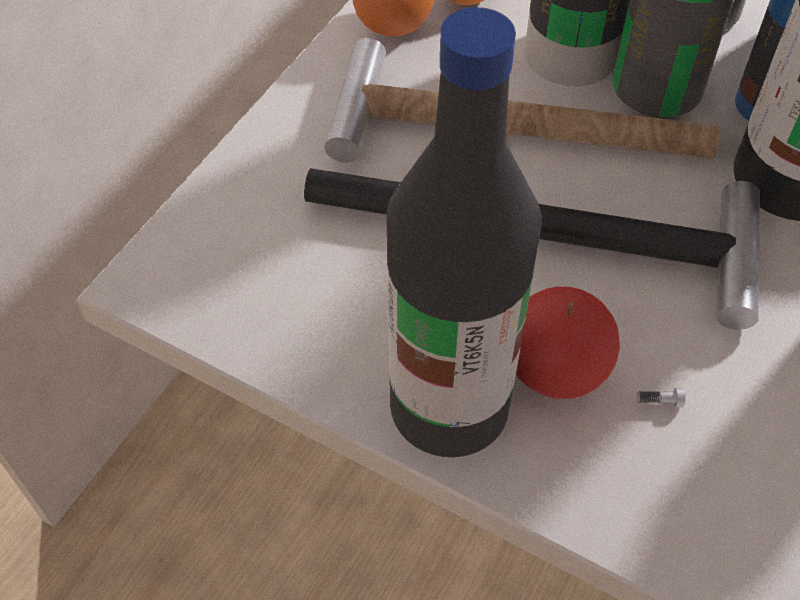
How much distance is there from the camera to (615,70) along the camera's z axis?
2.634ft

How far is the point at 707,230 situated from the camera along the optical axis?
706 millimetres

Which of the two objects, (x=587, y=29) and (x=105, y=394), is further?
(x=105, y=394)

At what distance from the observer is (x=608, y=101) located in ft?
2.660

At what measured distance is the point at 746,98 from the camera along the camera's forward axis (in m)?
0.789

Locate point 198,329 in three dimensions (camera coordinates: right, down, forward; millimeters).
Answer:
(-135, 20, 688)

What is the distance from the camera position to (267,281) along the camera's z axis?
2.332ft

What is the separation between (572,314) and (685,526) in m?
0.141

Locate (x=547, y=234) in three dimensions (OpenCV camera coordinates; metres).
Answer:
(0.103, -0.046, 0.715)

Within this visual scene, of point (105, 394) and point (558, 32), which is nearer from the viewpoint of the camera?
point (558, 32)

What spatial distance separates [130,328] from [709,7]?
0.453 meters

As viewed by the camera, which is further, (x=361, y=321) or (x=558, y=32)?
(x=558, y=32)

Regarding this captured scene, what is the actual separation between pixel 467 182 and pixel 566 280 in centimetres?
27.2

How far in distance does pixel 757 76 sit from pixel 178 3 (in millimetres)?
625

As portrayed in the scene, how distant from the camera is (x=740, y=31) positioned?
85.8 cm

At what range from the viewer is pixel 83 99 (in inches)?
40.52

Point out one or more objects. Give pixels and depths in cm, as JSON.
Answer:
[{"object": "bottle", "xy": [461, 252], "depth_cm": 47.4}]

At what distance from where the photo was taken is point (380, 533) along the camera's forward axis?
4.344 feet
